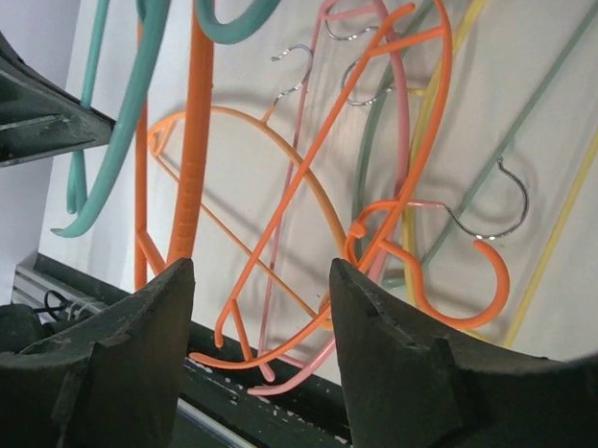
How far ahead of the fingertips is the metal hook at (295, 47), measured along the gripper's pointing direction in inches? 12.2
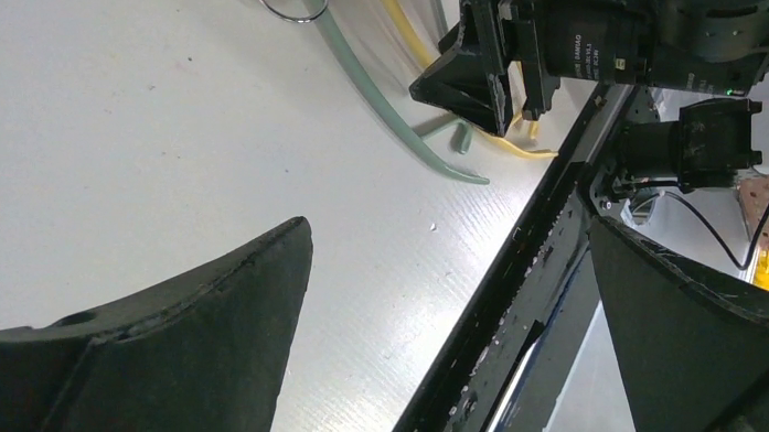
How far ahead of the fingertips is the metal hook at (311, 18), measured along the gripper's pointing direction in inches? 6.9
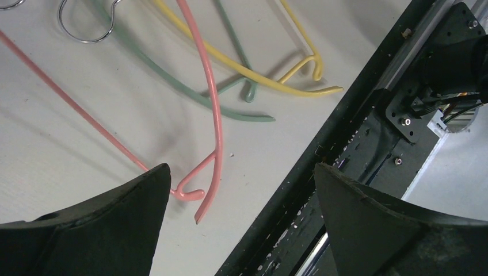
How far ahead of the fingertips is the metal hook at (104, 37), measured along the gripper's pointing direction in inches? 5.8
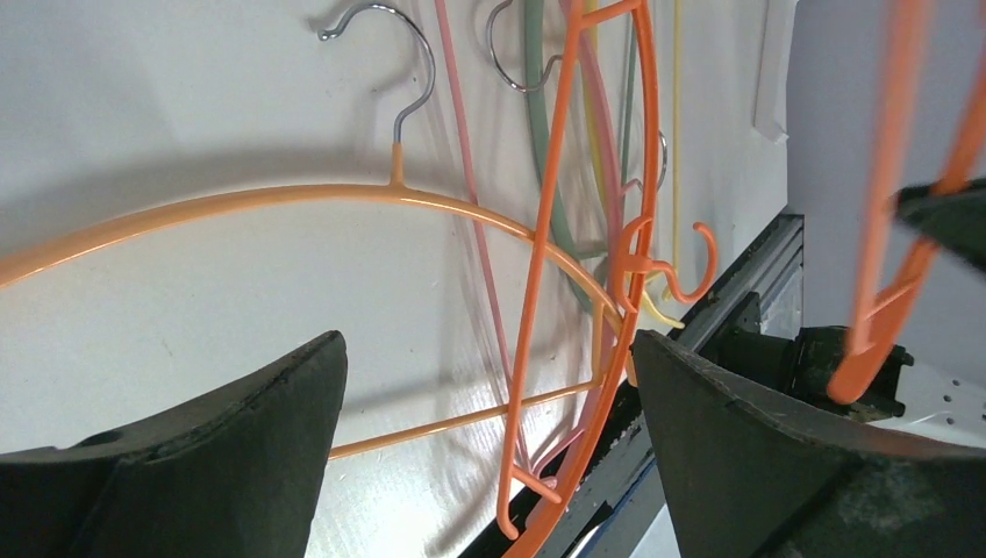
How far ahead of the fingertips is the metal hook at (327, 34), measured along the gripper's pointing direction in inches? 5.0
